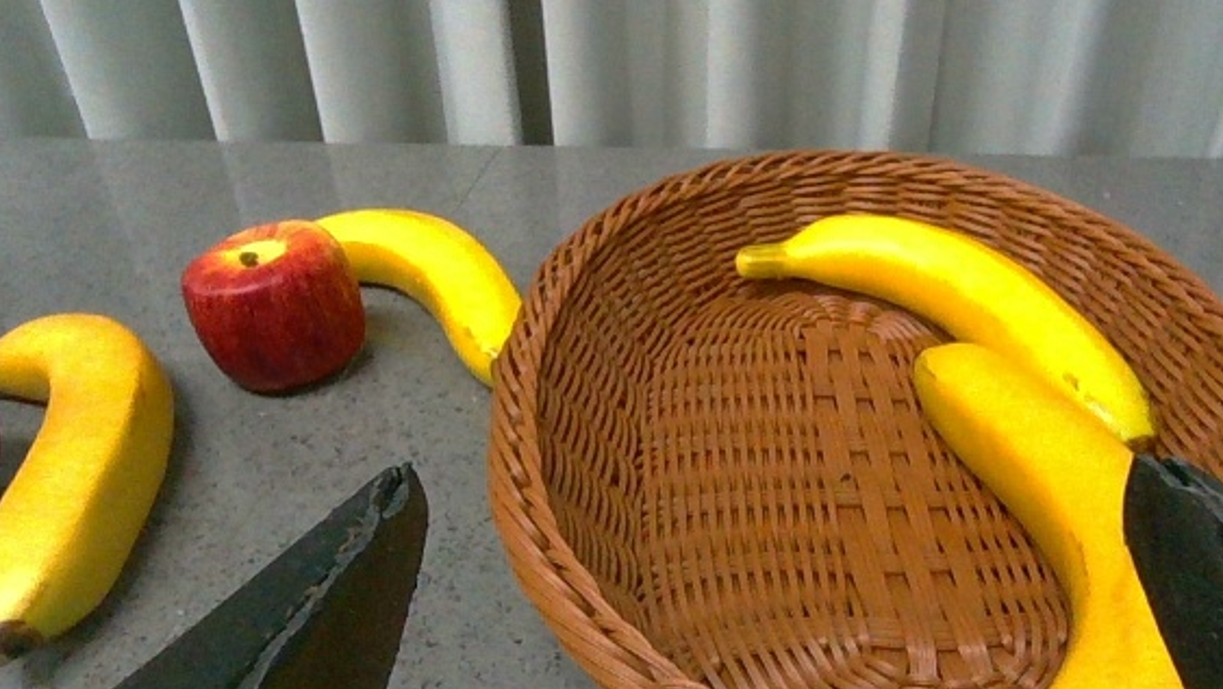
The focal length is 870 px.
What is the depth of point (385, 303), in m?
0.44
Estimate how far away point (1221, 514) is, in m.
0.09
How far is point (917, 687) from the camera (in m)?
0.24
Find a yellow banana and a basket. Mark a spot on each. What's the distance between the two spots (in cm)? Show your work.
Yellow banana: pixel (946, 277), depth ≈ 37.6 cm
Basket: pixel (737, 522), depth ≈ 29.5 cm
Gap in the image plane ≈ 12.8 cm
Depth gap = 37.6 - 29.5 = 8.1 cm
Straight-line distance = √(gap in the image plane² + depth gap²) = √(12.8² + 8.1²) = 15.1 cm
